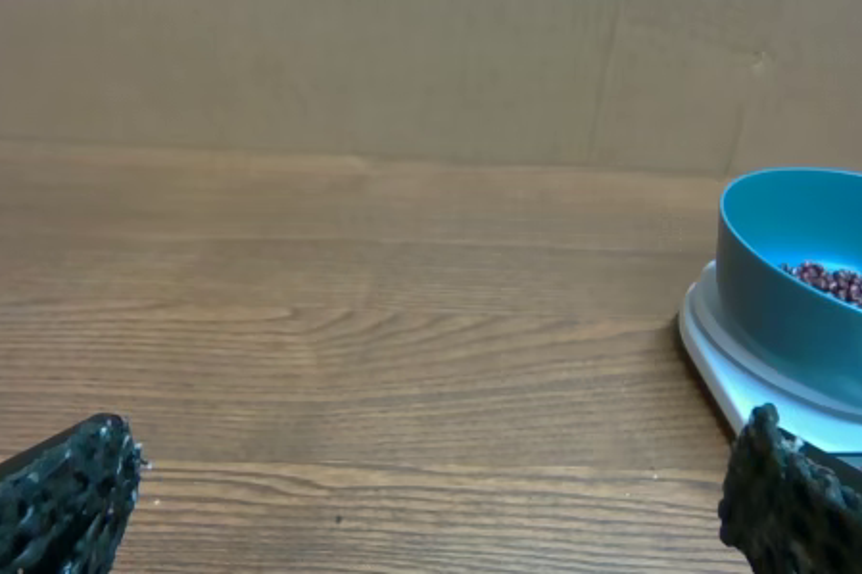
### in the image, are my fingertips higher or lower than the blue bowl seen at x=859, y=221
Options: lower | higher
lower

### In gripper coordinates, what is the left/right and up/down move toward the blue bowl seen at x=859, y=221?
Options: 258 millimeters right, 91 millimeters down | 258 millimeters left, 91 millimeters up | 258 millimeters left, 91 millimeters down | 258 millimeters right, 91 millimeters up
258 millimeters right, 91 millimeters down

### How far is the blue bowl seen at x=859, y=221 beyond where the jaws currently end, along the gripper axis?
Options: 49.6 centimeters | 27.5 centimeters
27.5 centimeters

